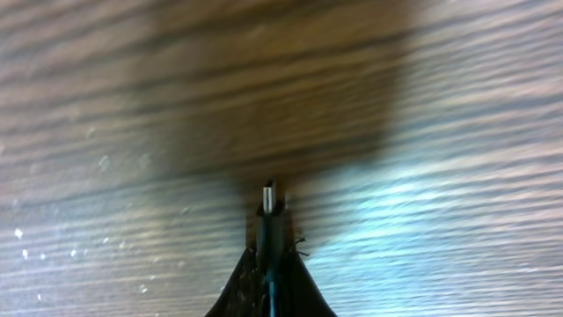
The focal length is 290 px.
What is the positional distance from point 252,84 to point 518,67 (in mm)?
61

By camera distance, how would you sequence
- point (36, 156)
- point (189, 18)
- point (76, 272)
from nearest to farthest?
1. point (189, 18)
2. point (36, 156)
3. point (76, 272)

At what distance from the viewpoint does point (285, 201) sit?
87 millimetres

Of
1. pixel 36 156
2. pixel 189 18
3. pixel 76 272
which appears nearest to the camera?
pixel 189 18

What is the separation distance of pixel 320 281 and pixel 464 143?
6.5cm

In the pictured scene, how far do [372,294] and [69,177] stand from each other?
0.111 meters

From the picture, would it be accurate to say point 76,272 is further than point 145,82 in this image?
Yes

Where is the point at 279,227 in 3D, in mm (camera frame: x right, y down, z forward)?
(0, 21, 87)

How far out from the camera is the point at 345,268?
0.323 ft

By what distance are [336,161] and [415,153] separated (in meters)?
0.021

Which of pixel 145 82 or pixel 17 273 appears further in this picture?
pixel 17 273

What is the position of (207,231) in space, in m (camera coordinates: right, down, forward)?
(-0.024, 0.025, 0.095)

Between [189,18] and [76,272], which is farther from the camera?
[76,272]

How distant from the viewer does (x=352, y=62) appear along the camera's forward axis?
66 mm

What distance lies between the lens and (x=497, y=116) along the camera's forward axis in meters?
0.070

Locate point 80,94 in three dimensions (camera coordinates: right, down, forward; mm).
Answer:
(-53, -17, 76)

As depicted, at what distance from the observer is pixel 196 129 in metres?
0.078

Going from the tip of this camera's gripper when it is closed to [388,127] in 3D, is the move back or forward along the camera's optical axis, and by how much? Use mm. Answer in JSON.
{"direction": "back", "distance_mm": 22}

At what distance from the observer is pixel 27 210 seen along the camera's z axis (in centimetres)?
9.8

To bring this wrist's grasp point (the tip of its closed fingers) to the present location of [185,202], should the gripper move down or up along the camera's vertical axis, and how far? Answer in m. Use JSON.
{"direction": "up", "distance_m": 0.020}

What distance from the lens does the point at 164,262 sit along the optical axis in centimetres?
10.5

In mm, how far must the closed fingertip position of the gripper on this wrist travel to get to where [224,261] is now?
20

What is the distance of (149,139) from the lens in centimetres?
8.1

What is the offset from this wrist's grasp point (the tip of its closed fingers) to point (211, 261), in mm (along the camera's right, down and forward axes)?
(-24, 2, 7)

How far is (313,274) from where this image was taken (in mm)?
101

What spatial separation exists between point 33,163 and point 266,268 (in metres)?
0.079

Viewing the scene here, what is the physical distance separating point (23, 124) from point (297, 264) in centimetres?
8.8
